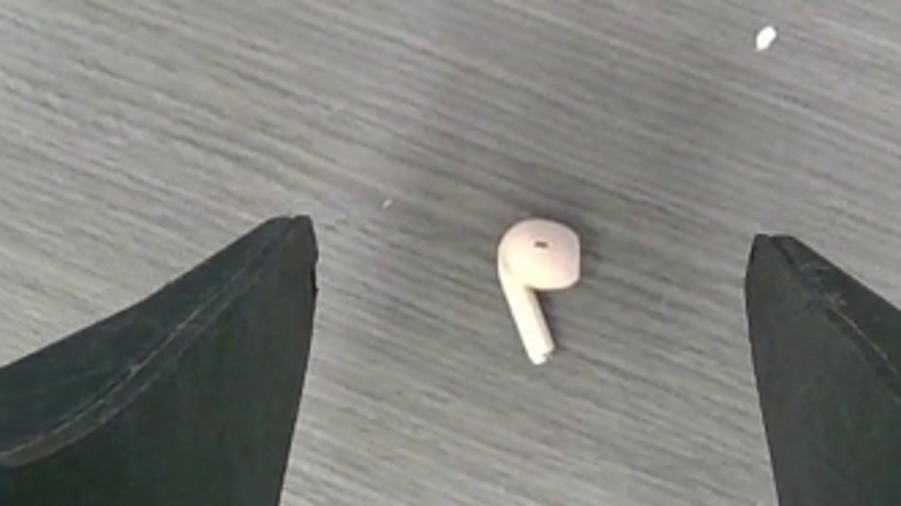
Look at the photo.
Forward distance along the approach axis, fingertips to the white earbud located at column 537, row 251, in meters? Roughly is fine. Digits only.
0.04
